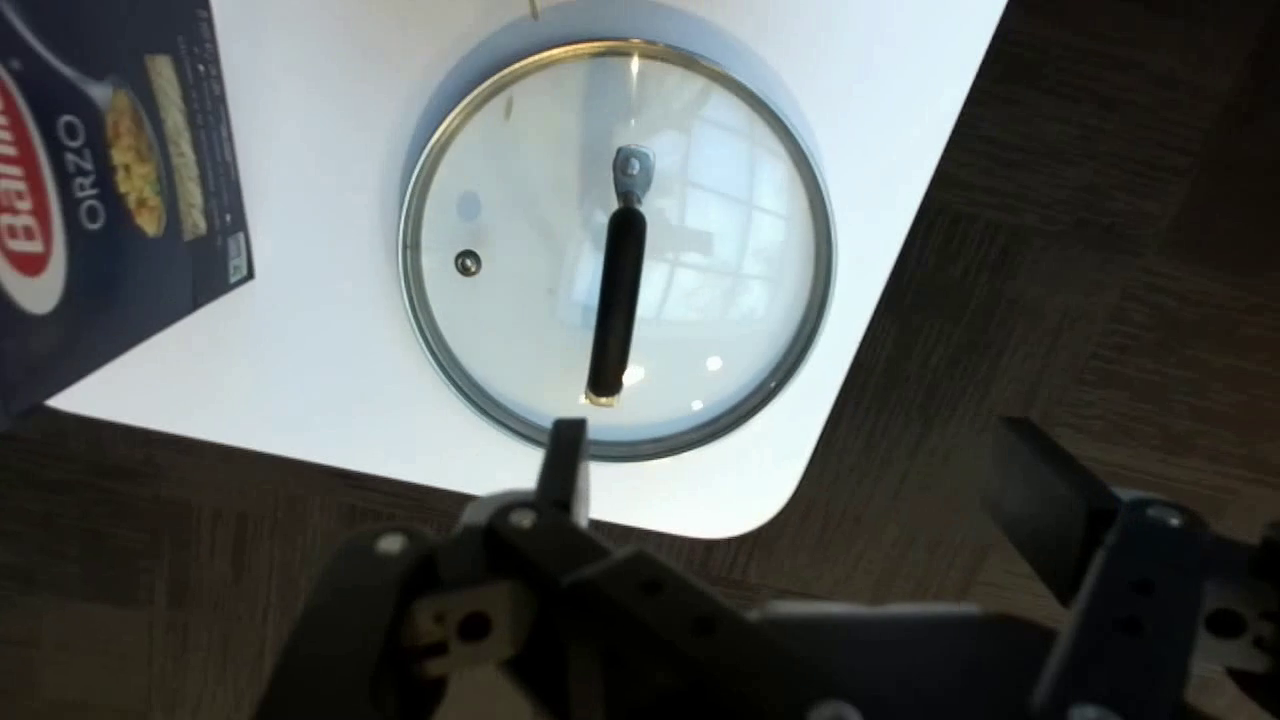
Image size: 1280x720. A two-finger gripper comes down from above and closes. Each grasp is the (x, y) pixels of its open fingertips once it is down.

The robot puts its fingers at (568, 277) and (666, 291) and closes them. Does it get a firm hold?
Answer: Yes

